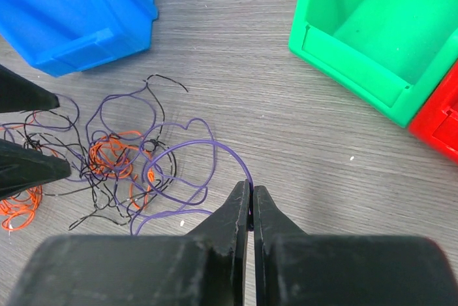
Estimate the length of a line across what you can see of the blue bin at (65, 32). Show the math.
True span ≈ 16.3 cm
Opposite edges: (4, 38), (150, 38)
Span in pixels = 150 - 4 = 146 px
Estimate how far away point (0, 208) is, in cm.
38.9
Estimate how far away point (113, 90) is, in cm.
36.5
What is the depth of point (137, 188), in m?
0.313
